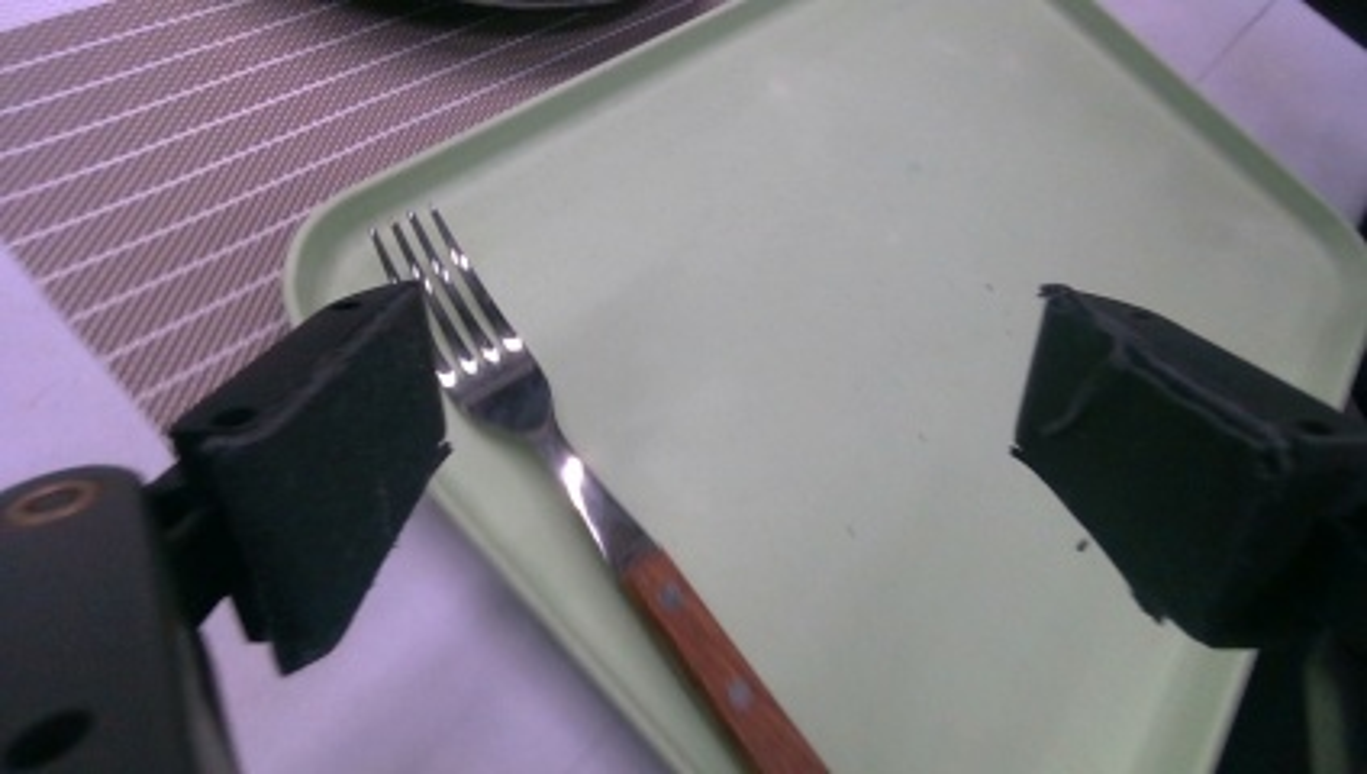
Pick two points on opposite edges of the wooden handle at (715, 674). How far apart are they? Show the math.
True size ≈ 1.3 cm
Opposite edges: (695, 689), (742, 654)
Apparent size = √((742 − 695)² + (689 − 654)²) = 59 px
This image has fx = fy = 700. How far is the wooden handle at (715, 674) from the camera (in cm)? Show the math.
Depth = focal length × true size ÷ apparent size = 700 × 1.3 ÷ 59 = 15.4 cm
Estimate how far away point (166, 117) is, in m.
0.191
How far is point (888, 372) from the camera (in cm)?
22.3
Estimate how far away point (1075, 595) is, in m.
0.210
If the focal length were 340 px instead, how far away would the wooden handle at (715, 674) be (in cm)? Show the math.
Depth = focal length × true size ÷ apparent size = 340 × 1.3 ÷ 59 = 7.5 cm
